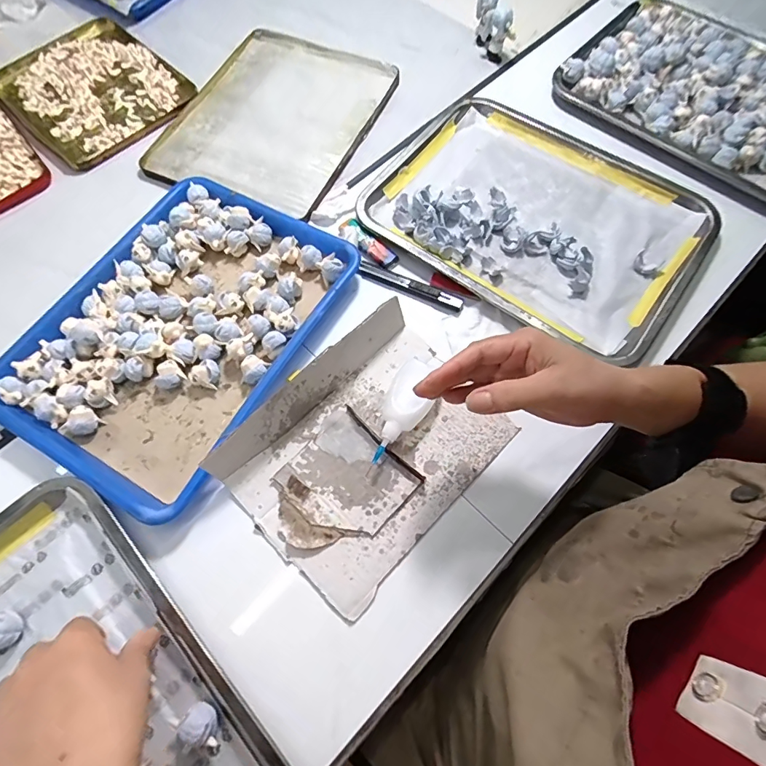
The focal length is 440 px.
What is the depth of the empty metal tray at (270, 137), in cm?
59.1
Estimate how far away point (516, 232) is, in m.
0.495
